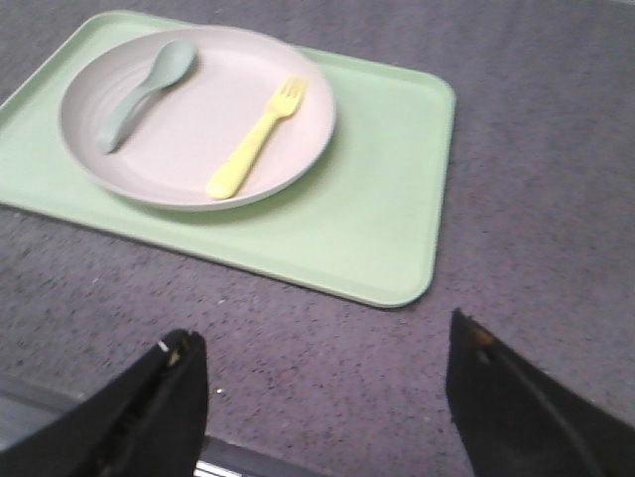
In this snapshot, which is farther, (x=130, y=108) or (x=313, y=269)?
(x=130, y=108)

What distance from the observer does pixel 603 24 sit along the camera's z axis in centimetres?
56.8

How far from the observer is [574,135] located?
45.2cm

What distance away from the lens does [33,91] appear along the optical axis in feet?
1.435

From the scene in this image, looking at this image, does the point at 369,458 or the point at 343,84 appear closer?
the point at 369,458

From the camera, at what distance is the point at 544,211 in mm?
397

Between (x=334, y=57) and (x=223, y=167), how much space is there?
0.590ft

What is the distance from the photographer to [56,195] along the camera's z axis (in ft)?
1.233

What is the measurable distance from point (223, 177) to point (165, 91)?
124 millimetres

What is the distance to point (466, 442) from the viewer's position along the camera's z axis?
10.4 centimetres

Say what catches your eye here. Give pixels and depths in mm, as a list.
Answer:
- tray [387,199]: 393 mm

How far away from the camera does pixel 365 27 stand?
0.536m

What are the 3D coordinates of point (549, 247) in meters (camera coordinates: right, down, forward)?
(0.179, 0.016, 0.376)

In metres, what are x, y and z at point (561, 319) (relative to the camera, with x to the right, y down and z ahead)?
(0.171, 0.064, 0.342)

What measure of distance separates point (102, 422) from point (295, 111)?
0.396 metres

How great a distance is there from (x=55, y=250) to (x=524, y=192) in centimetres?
36.7

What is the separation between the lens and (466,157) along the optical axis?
0.428 meters
